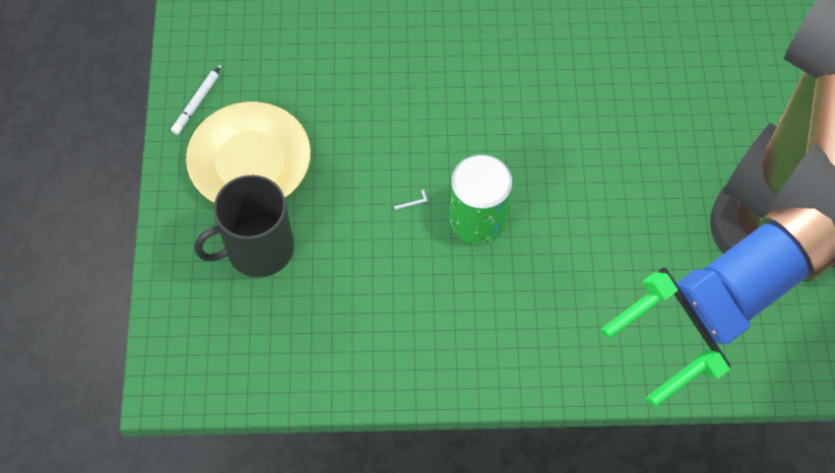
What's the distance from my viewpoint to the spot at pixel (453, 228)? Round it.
1.6 metres
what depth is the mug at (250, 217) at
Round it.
1.6 metres
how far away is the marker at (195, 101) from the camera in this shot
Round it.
1.7 metres
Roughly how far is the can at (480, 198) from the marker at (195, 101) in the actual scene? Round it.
0.4 metres
